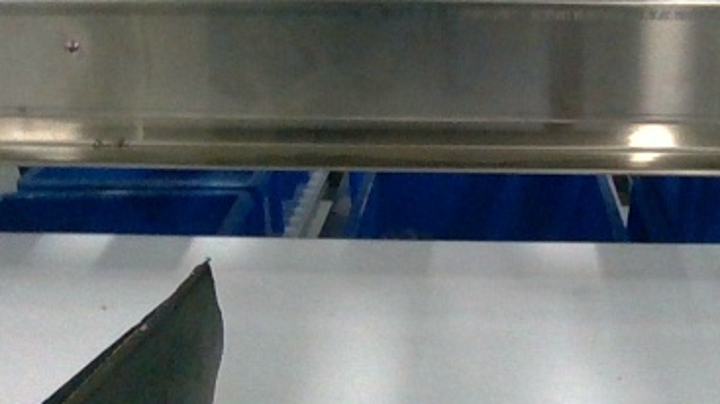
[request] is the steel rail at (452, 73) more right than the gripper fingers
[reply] no
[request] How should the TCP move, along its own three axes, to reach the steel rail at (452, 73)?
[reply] left by 1.6 centimeters / down by 11.0 centimeters / forward by 29.7 centimeters
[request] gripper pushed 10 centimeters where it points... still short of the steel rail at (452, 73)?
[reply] yes
